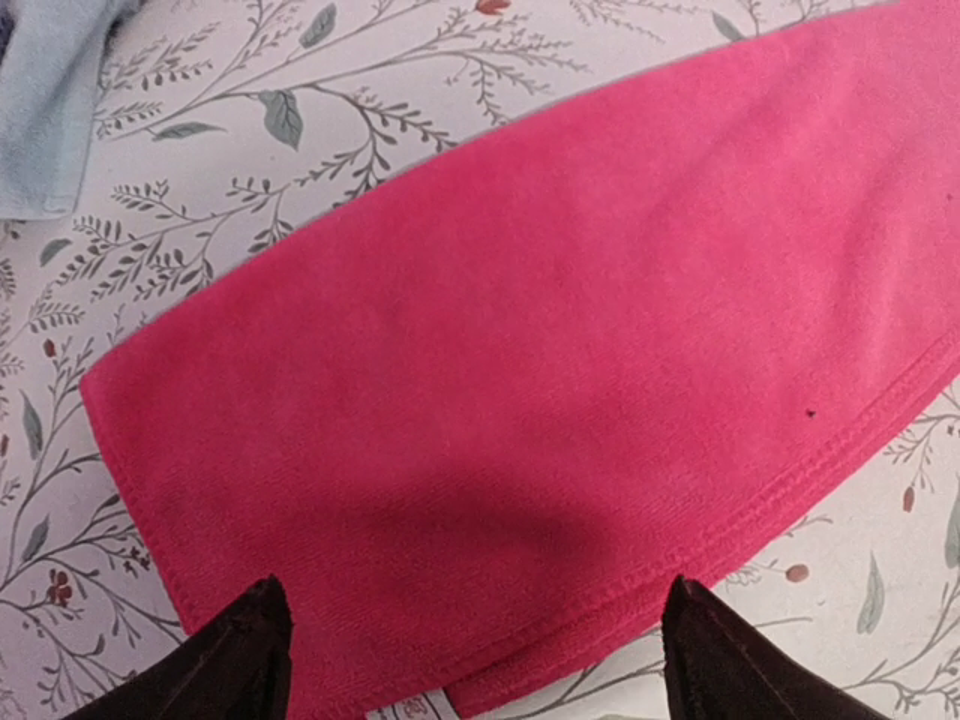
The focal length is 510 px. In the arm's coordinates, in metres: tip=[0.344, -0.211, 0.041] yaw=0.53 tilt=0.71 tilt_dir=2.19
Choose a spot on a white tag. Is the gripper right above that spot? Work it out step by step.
White tag: at (422, 704)
Where the gripper would land: (486, 583)
Error right in the picture ≈ -0.019 m
Error up in the picture ≈ -0.038 m
Picture right, in the arm's axes = (cos(yaw), sin(yaw)) = (cos(0.53), sin(0.53)) = (0.863, 0.506)
Picture up, in the arm's axes = (-sin(yaw), cos(yaw)) = (-0.506, 0.863)
Move = error right * picture right + error up * picture up = -0.019 * (0.863, 0.506) + (-0.038) * (-0.506, 0.863) = (0.003, -0.042) m
Target = tip + move = (0.344, -0.211) + (0.003, -0.042) = (0.347, -0.253) m
Length of the move = sqrt(0.003^2 + (-0.042)^2) = 0.042 m
Lined up (within 0.02 m)? 0.042 >= 0.02, so no
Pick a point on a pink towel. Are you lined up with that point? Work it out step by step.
Pink towel: at (555, 374)
Where the gripper would land: (486, 583)
Error right in the picture ≈ 0.019 m
Error up in the picture ≈ 0.056 m
Picture right, in the arm's axes = (cos(yaw), sin(yaw)) = (cos(0.53), sin(0.53)) = (0.863, 0.506)
Picture up, in the arm's axes = (-sin(yaw), cos(yaw)) = (-0.506, 0.863)
Move = error right * picture right + error up * picture up = 0.019 * (0.863, 0.506) + 0.056 * (-0.506, 0.863) = (-0.012, 0.058) m
Target = tip + move = (0.344, -0.211) + (-0.012, 0.058) = (0.332, -0.153) m
Length of the move = sqrt((-0.012)^2 + 0.058^2) = 0.059 m
Lined up (within 0.02 m)? 0.059 >= 0.02, so no
